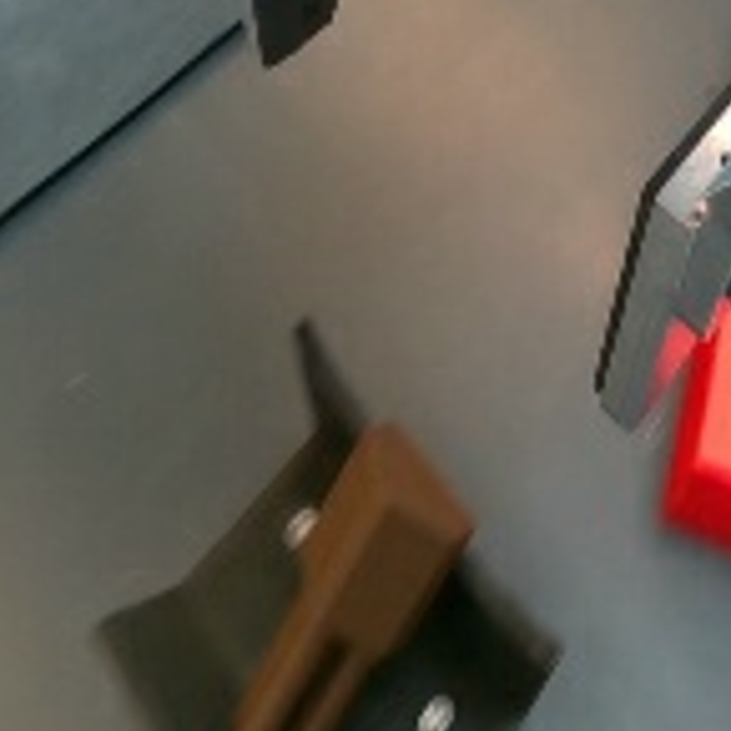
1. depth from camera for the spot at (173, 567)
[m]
0.326 meters.
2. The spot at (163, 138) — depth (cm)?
40.1 centimeters.
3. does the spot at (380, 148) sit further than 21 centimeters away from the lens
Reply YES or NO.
YES.
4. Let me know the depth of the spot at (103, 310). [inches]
14.5 inches.
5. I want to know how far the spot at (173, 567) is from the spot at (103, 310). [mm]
101 millimeters.
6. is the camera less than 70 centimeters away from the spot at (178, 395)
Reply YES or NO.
YES.
